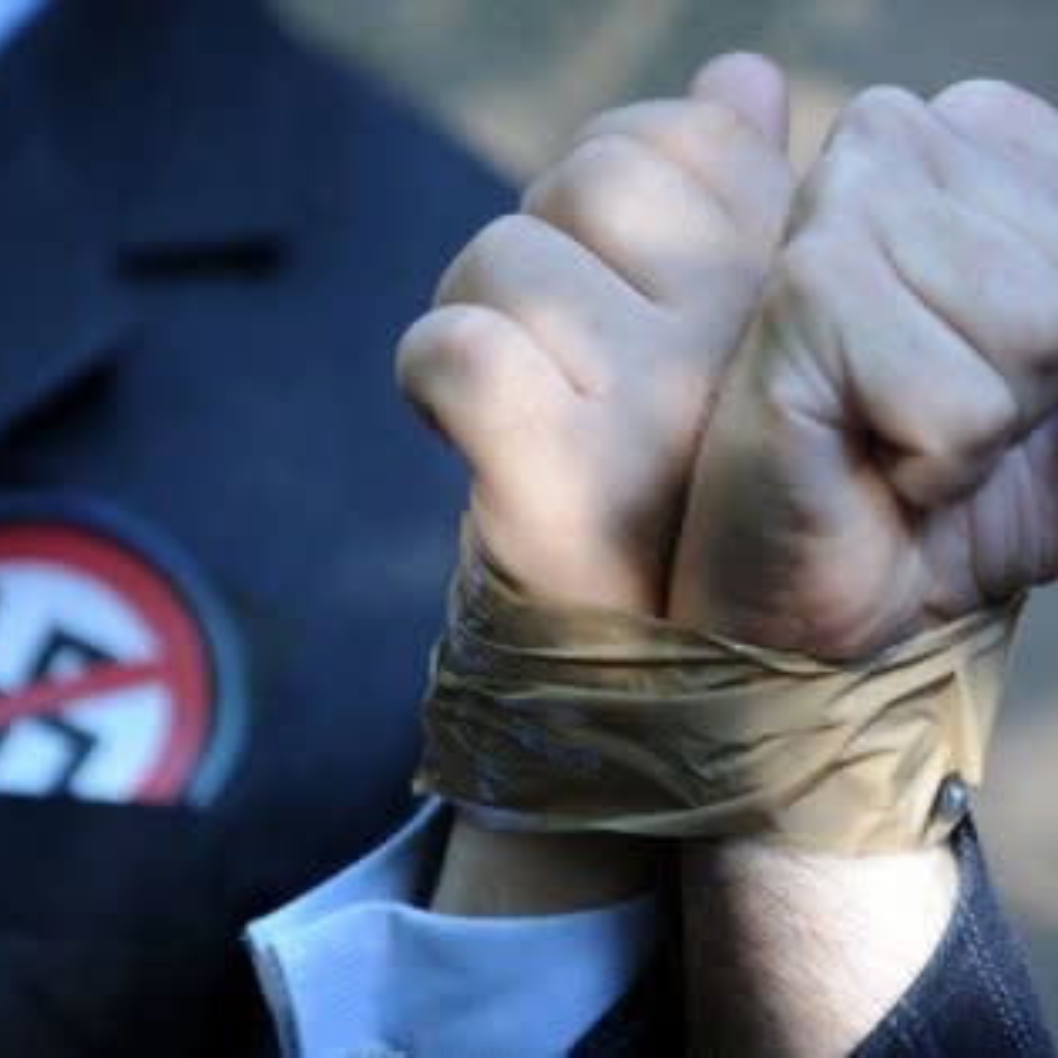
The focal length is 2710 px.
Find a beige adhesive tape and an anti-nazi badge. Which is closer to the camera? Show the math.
Beige adhesive tape: at (700, 727), depth ~ 51.1 cm
Anti-nazi badge: at (28, 663), depth ~ 70.0 cm
Compare the depths: 51.1 < 70.0
Closer: beige adhesive tape
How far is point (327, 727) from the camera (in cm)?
72.6
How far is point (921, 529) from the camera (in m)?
0.503
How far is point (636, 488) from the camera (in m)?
0.508
